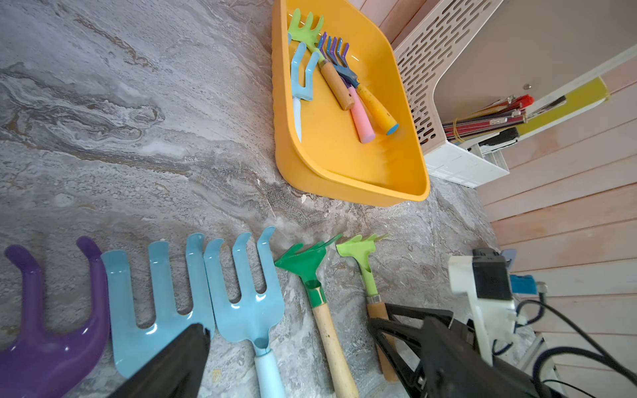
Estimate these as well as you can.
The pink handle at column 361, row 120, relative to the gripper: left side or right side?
right

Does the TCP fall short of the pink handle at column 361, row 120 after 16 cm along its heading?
Yep.

